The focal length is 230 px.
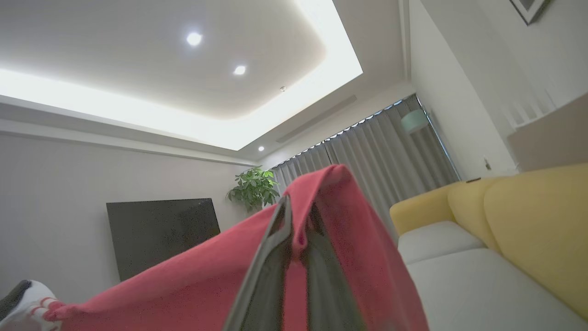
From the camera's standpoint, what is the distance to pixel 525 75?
130.7cm

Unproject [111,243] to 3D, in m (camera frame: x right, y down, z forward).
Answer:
(-1.601, 0.528, 1.945)

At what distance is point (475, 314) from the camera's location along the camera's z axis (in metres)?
0.67

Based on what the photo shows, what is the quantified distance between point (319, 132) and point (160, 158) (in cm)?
246.9

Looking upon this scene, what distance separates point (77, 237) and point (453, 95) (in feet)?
10.76

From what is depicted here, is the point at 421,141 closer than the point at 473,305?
No

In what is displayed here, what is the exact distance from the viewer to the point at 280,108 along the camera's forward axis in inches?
131.67

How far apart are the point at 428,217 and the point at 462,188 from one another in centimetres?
77.1

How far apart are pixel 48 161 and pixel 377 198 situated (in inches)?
148.65

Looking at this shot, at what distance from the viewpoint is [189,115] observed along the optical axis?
2.89 meters

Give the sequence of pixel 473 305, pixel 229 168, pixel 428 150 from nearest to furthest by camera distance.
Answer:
pixel 473 305 → pixel 428 150 → pixel 229 168

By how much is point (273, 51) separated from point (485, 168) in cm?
227.8

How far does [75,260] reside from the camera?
5.483 ft

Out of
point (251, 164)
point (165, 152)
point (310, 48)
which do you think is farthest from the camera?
point (251, 164)

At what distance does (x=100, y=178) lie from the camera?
208.1 centimetres

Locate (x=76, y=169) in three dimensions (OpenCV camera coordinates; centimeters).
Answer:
(-192.4, -12.8, 193.0)

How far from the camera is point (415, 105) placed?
3337 mm

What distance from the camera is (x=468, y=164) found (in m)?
2.32

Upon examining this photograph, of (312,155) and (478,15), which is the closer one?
(478,15)

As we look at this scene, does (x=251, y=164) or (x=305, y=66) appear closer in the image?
(x=305, y=66)

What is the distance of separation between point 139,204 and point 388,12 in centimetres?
303.7

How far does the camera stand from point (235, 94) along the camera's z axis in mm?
2799

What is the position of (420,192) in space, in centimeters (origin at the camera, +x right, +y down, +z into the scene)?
(182.4, 12.4, 325.6)
